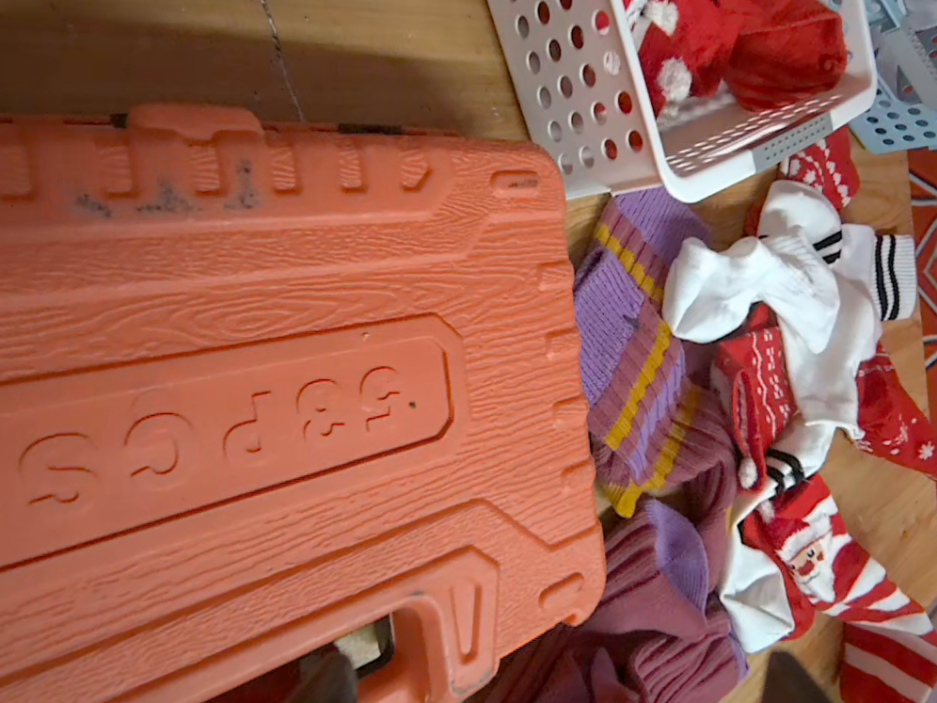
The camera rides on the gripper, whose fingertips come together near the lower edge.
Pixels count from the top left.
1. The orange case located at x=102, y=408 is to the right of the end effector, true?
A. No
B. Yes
A. No
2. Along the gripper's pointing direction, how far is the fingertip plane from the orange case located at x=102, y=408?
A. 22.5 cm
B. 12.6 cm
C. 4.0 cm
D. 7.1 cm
D. 7.1 cm
